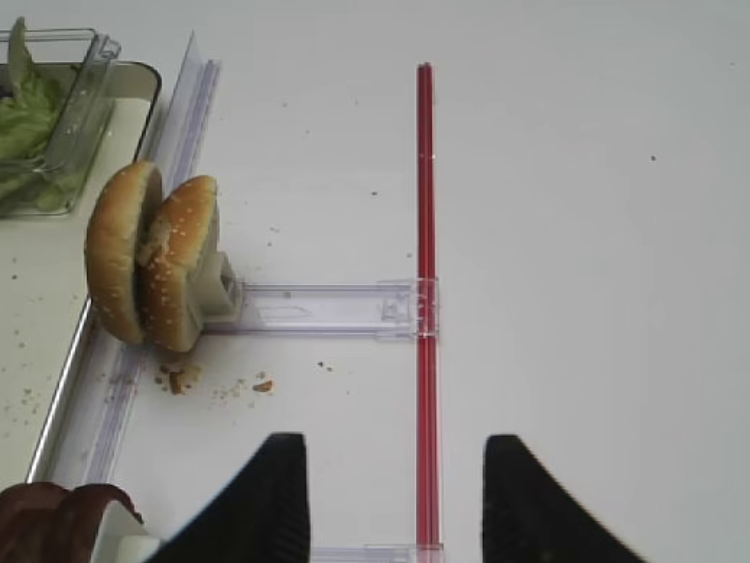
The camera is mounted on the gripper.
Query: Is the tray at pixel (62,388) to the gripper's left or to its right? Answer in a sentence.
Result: The side of the gripper that the tray at pixel (62,388) is on is the left.
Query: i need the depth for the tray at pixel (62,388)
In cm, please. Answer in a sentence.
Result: As far as I can tell, the tray at pixel (62,388) is 37.1 cm from the camera.
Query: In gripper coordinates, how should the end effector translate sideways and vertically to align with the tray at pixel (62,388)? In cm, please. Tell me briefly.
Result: Move 17.3 cm to the left and 10.8 cm down.
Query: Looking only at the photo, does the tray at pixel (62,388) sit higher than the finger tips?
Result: Yes.
